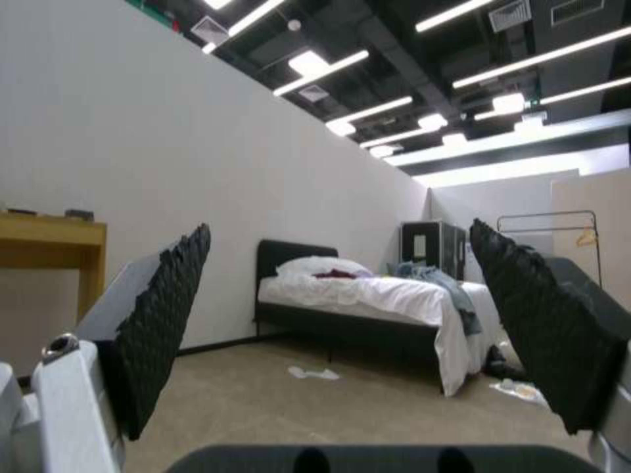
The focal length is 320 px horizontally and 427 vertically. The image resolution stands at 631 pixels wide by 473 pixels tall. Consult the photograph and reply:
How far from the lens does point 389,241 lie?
5871mm

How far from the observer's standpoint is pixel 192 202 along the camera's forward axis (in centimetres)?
291.7

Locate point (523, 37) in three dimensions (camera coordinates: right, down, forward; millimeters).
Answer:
(3613, -2609, 5555)

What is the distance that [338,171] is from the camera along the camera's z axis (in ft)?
15.49

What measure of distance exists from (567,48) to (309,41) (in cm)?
458.3

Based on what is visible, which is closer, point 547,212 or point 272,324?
point 272,324

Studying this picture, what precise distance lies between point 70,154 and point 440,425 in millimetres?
2715

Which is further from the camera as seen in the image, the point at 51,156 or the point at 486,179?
the point at 486,179

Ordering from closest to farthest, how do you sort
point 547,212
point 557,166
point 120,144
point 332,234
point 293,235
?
point 120,144 → point 293,235 → point 332,234 → point 547,212 → point 557,166

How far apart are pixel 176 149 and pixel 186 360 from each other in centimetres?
137.5

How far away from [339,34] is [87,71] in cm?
453.3

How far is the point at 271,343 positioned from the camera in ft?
11.04

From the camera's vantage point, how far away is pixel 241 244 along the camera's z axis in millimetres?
3319

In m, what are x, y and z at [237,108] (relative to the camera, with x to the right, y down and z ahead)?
(-0.837, -1.010, 3.373)

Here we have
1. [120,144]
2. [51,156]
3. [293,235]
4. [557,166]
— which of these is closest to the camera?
[51,156]

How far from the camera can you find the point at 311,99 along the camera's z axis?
801.4cm

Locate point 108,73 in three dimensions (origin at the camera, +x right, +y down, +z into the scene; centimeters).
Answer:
(-159.6, -93.0, 242.3)

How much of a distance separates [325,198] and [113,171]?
261.1 cm

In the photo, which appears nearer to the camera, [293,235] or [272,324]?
[272,324]

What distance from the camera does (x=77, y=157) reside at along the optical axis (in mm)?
2246

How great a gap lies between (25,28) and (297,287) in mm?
2414

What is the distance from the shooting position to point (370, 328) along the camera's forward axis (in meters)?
2.55

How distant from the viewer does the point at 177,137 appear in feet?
9.29
